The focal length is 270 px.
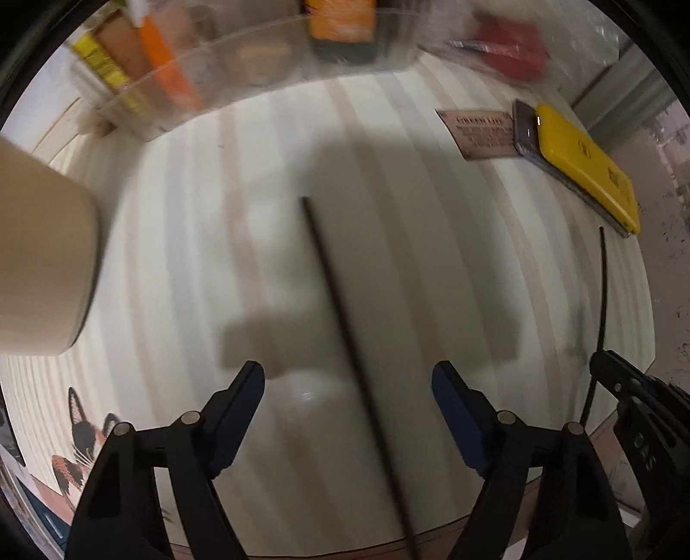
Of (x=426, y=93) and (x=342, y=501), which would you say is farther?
(x=426, y=93)

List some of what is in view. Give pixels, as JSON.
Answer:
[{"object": "beige utensil holder", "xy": [43, 267]}]

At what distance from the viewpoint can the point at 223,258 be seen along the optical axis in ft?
0.445

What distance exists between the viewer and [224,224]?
13.8cm

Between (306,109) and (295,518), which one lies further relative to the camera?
(306,109)

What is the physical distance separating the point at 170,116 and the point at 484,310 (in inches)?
10.24

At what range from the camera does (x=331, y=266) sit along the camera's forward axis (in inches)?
5.33

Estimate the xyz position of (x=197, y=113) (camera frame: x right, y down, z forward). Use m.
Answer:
(-0.116, -0.141, 0.144)

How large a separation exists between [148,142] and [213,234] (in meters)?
0.129

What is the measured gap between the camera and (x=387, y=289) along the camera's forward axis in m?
0.135

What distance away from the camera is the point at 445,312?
0.134 metres

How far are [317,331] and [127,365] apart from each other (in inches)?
5.40

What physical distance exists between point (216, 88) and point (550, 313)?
28.0 centimetres

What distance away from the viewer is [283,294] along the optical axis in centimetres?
13.4

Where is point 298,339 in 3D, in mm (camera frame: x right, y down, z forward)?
(-25, 23, 132)

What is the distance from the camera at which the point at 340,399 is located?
0.422 ft

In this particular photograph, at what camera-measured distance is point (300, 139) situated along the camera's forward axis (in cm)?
14.4

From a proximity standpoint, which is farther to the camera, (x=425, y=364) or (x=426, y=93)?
(x=426, y=93)
